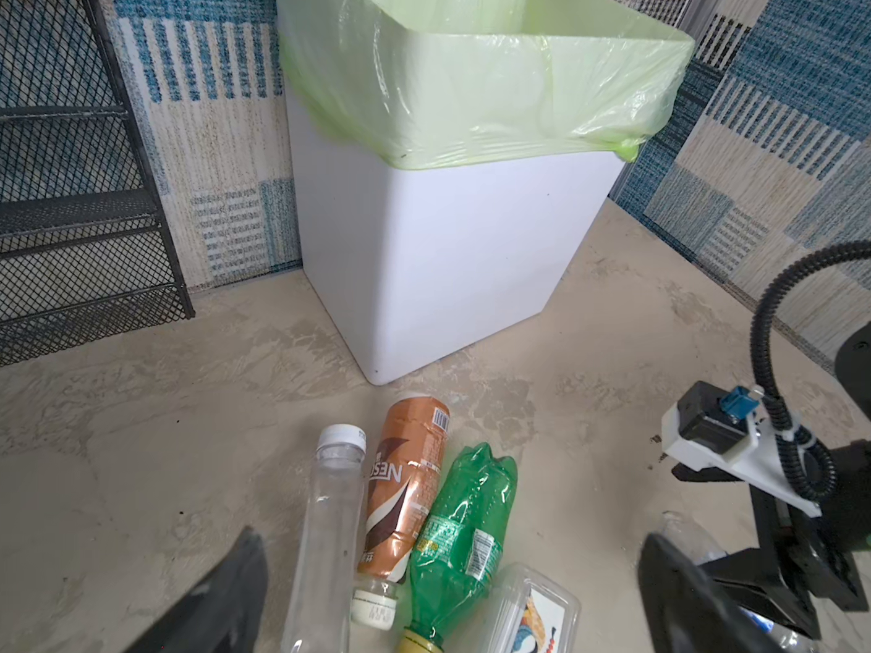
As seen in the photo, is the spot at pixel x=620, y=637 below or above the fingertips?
Below.
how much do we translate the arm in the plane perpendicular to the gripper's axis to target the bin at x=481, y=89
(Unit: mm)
Right by 21 millimeters / up by 90 millimeters.
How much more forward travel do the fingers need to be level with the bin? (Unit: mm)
About 216 millimeters.
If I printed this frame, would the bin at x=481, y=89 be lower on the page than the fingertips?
No.
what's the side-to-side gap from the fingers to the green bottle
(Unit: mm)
Right by 10 millimeters.
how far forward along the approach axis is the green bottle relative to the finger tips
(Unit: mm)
About 160 millimeters.
